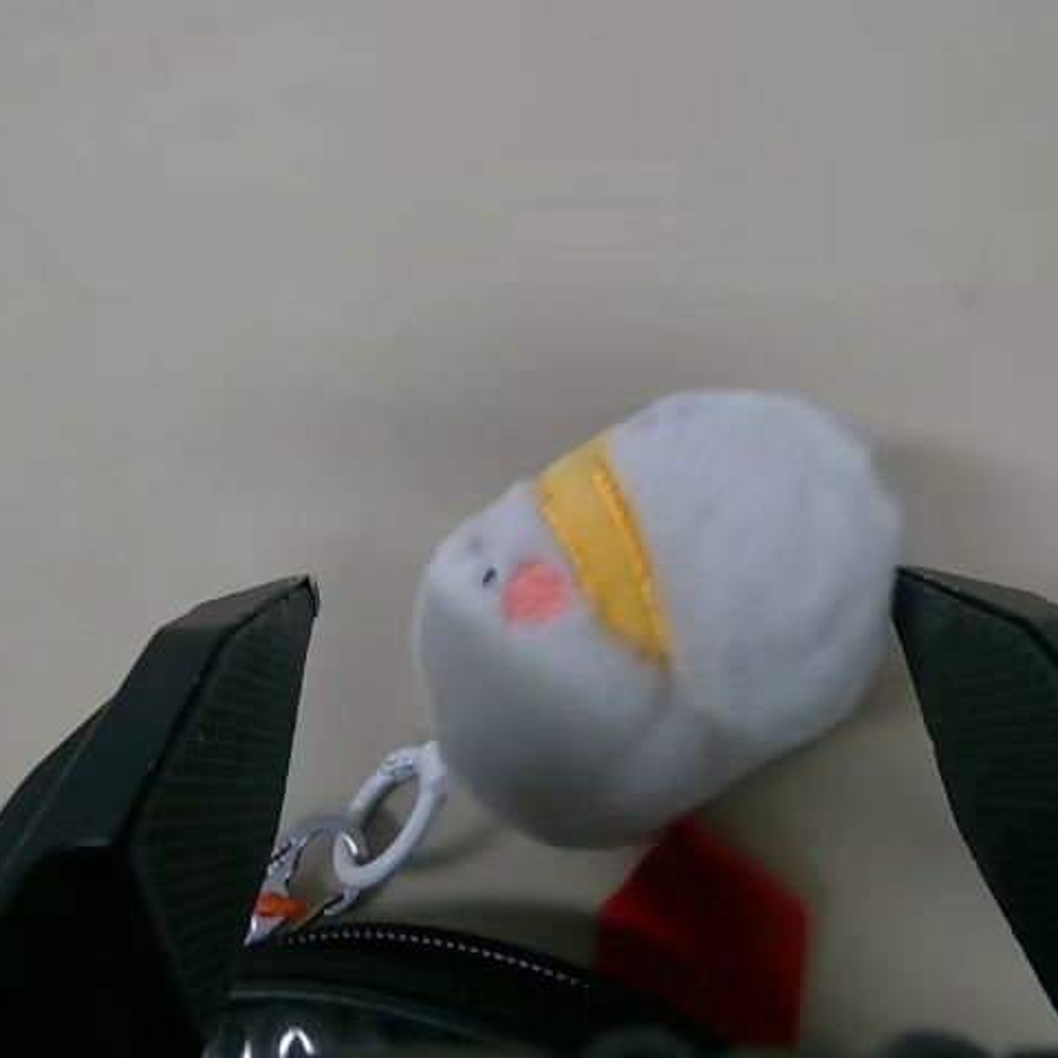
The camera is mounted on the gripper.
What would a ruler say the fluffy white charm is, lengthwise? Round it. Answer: That's around 0.06 m.
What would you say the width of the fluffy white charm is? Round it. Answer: Probably around 0.04 m.
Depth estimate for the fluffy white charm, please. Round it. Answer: Approximately 0.09 m.
